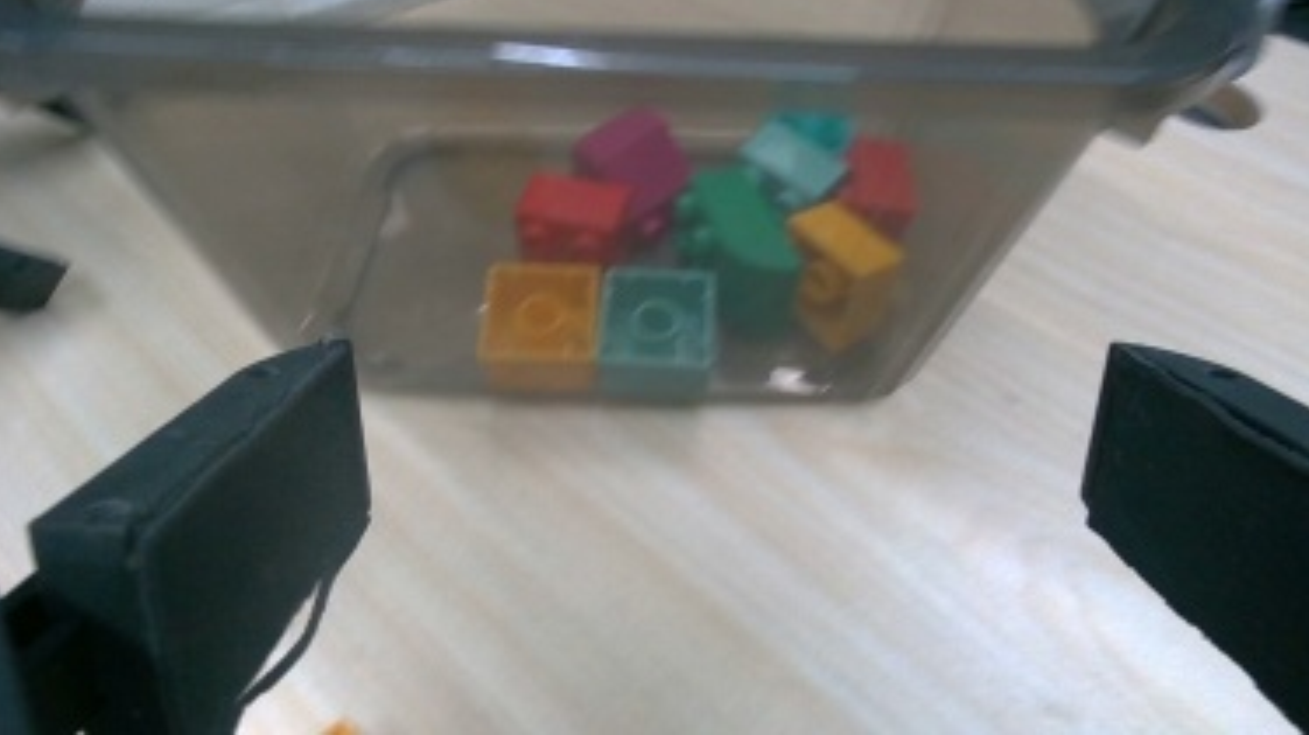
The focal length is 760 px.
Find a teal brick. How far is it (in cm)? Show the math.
Pixel: (659, 330)
Opposite edges: (603, 332), (715, 332)
Size in the image = 715 - 603 = 112 px
Real size ≈ 2.9 cm
Depth = focal length · real size / size in the image = 760 · 2.9 / 112 = 19.7 cm
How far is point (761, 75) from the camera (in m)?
0.12
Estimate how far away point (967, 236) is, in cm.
16.6
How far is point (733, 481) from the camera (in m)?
0.21
